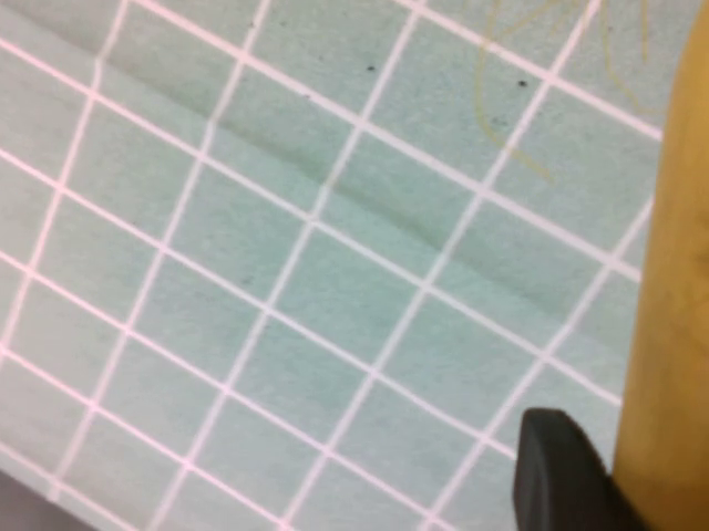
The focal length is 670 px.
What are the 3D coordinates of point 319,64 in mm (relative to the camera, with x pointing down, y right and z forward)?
(-73, -11, 229)

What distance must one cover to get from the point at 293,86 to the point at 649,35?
0.114 m

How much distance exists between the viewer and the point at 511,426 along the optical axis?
0.244 meters

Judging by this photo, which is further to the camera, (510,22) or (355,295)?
(355,295)

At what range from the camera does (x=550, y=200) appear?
0.221 meters

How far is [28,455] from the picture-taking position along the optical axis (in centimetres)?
30.3

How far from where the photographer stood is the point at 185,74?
0.242m

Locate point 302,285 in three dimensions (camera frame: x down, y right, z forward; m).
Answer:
(0.002, -0.019, 0.251)

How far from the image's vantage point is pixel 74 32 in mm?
249

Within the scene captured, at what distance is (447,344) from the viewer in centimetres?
24.2

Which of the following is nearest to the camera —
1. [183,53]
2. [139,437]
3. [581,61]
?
[581,61]

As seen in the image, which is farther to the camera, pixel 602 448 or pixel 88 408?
pixel 88 408

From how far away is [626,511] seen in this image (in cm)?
8.1

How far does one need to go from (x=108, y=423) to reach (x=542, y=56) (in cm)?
22.3

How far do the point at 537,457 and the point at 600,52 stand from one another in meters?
0.153

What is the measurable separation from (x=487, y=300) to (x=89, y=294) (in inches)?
6.28

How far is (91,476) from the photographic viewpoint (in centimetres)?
29.8
